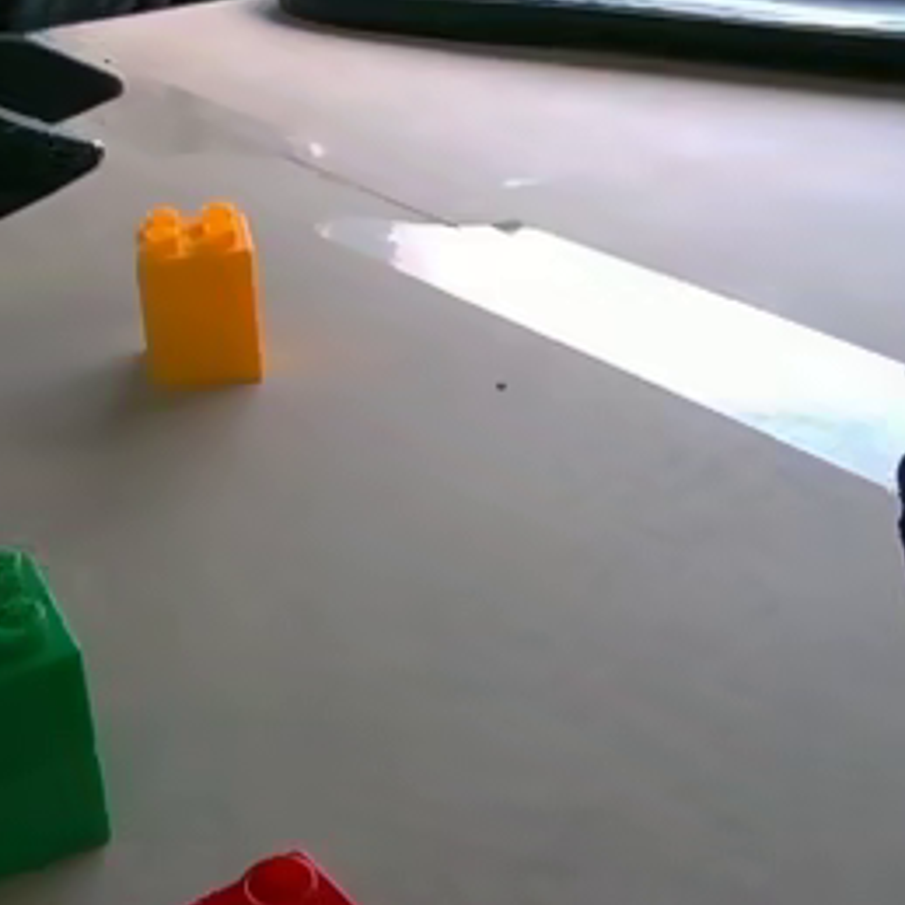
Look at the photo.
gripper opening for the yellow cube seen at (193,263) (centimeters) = 3
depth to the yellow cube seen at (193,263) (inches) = 14
